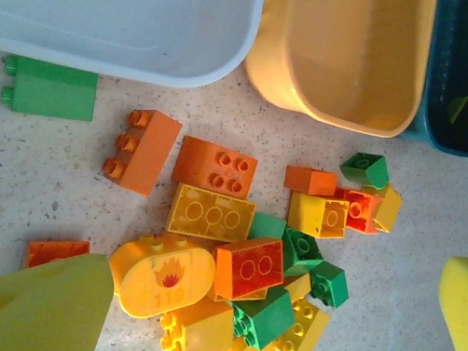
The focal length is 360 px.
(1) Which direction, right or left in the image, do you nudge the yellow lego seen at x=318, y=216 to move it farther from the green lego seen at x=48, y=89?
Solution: right
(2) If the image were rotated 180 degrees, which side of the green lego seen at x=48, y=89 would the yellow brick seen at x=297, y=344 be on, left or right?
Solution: left
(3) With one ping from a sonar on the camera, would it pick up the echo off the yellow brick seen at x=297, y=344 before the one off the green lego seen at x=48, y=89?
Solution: no
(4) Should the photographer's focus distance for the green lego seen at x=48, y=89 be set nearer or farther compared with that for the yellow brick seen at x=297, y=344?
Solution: nearer
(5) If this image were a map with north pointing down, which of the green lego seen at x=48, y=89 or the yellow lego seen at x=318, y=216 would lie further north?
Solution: the yellow lego
